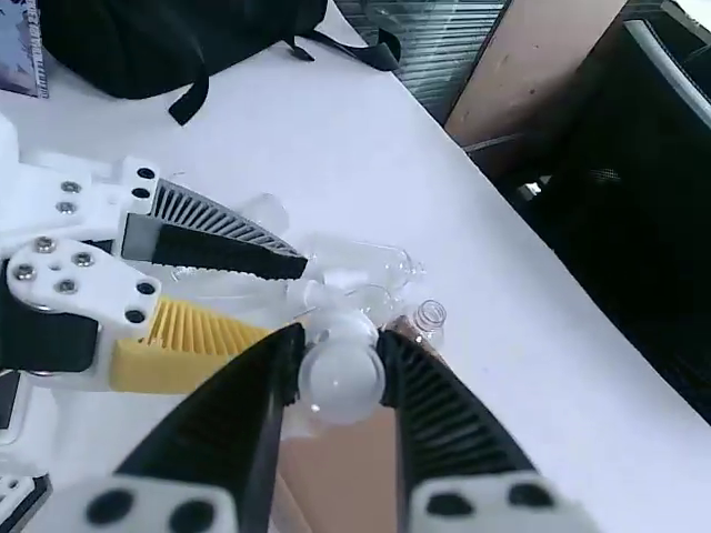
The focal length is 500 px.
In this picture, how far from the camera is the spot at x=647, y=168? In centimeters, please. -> 54.2
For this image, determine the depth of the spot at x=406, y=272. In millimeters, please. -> 482
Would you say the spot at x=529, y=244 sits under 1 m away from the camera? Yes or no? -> yes
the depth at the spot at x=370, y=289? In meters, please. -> 0.459
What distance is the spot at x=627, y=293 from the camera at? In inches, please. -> 23.8
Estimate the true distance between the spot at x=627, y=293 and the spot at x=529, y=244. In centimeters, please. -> 15.2
